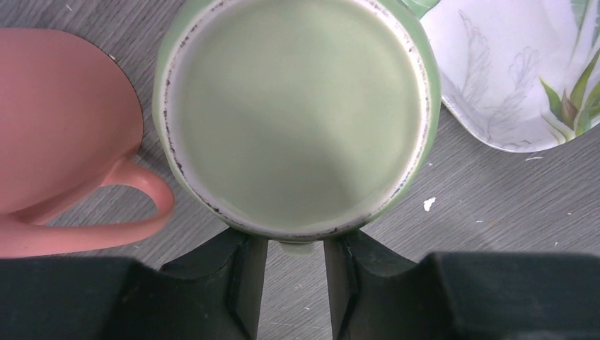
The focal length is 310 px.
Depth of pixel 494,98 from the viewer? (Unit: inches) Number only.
6.3
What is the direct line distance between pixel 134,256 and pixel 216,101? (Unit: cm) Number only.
17.4
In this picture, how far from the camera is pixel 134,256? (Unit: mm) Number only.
208
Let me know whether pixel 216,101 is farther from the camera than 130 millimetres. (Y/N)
N
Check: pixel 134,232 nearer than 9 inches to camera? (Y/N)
Y
